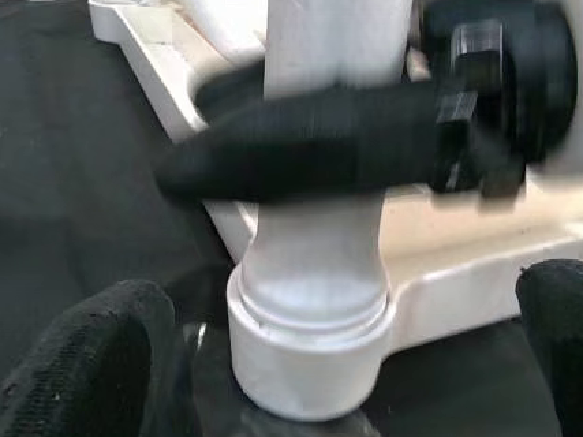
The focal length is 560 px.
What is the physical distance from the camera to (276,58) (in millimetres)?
133

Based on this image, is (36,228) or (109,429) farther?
(36,228)

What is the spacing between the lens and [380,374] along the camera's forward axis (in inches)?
7.67

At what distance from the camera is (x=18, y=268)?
228 mm

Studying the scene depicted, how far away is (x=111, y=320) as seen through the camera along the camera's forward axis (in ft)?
0.26

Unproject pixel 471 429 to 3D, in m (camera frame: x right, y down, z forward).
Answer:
(0.058, 0.068, 0.173)

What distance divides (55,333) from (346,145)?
2.50 inches

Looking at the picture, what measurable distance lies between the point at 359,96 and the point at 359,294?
69 millimetres

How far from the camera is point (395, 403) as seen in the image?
183mm

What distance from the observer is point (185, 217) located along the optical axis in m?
0.27

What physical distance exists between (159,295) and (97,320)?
0.068 ft

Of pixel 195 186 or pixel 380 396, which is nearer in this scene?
pixel 195 186

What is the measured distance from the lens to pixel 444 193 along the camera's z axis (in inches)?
4.82

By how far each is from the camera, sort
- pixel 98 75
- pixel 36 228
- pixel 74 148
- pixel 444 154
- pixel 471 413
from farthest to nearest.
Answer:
1. pixel 98 75
2. pixel 74 148
3. pixel 36 228
4. pixel 471 413
5. pixel 444 154

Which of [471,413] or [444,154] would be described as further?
[471,413]

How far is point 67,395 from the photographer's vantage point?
6.4 centimetres

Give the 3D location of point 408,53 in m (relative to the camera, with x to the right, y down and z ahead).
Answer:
(0.028, -0.039, 0.131)

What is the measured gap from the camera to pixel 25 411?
6.1 centimetres

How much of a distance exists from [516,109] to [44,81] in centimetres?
38.3

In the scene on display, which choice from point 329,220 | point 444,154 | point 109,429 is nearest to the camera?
point 109,429

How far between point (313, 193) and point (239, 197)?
0.053 feet

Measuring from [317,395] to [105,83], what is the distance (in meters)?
0.33

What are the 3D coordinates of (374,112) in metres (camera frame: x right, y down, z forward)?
(0.017, -0.021, 0.110)
